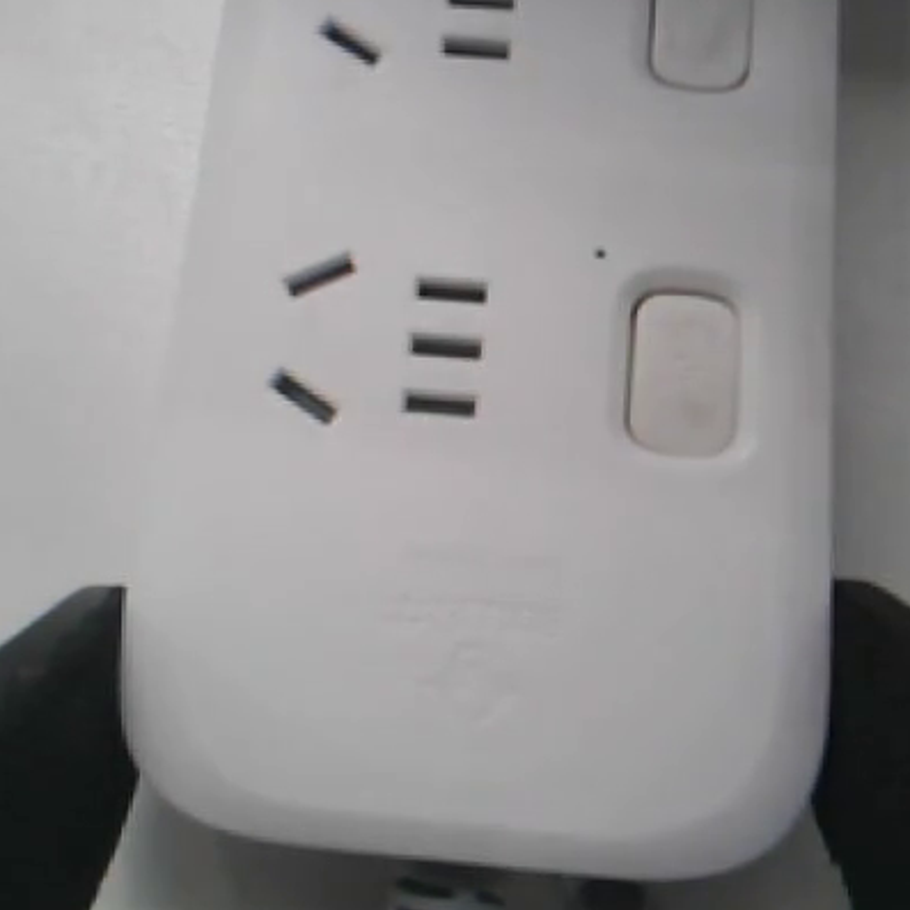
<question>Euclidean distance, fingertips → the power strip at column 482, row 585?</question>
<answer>About 17 mm.</answer>
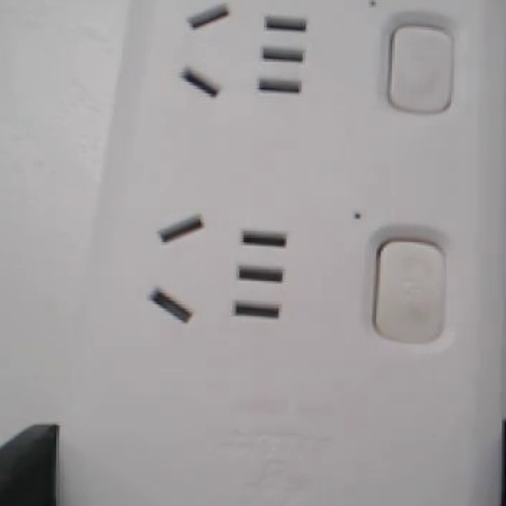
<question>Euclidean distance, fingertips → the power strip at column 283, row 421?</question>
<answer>About 18 mm.</answer>
